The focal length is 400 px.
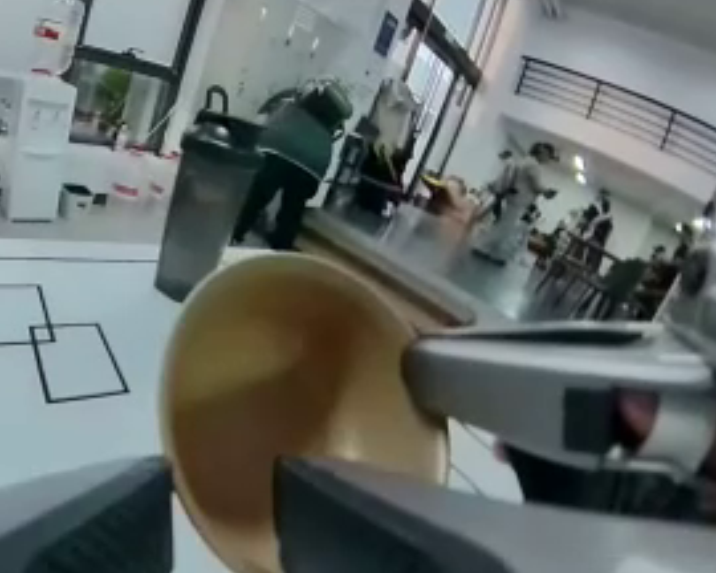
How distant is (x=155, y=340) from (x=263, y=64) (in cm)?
270.0

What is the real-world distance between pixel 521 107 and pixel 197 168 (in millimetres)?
7730

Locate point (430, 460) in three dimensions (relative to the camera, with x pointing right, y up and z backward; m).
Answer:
(0.032, -0.070, -0.166)

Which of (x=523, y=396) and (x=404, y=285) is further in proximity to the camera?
(x=404, y=285)

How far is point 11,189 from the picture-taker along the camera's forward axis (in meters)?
1.57

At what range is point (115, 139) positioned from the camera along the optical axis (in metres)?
2.40

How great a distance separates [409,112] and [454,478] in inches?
187.63

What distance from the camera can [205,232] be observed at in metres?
0.39

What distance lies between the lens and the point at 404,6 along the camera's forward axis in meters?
4.00

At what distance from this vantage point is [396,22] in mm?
4015

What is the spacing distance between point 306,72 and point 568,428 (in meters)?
3.19

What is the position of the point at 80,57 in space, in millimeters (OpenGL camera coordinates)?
(-1773, 1595, -2004)

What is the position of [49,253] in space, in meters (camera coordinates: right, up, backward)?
(-0.352, 0.035, -0.369)

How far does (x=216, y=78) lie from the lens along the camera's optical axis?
2493 mm

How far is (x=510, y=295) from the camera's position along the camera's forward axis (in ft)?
12.49

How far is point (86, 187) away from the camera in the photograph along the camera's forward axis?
2133mm

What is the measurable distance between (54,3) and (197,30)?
134.5 centimetres

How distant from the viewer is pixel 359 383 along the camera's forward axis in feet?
0.51

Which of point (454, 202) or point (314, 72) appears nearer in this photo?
point (314, 72)

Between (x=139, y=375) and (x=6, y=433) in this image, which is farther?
(x=139, y=375)

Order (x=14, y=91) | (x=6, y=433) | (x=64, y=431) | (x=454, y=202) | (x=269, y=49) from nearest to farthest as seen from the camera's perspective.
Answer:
(x=6, y=433) < (x=64, y=431) < (x=14, y=91) < (x=269, y=49) < (x=454, y=202)

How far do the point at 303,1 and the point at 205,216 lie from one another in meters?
2.86

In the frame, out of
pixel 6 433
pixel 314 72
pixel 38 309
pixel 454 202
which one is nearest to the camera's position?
pixel 6 433
